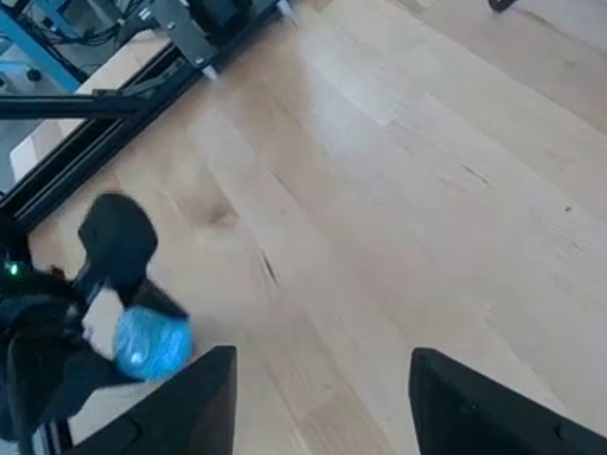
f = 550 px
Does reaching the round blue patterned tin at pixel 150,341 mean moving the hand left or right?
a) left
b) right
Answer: a)
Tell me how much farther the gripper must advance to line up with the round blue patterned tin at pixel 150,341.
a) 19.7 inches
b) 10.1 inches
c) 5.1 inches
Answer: b)
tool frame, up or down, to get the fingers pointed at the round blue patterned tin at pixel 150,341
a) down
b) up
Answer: a)
